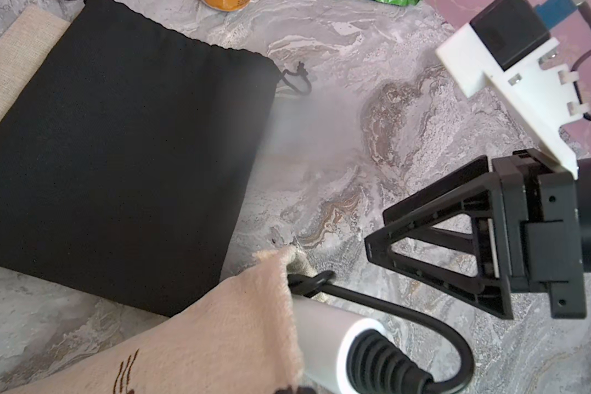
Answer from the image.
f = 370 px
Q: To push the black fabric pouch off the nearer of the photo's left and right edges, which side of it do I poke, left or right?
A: Right.
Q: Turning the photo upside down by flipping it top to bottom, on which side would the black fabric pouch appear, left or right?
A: Left.
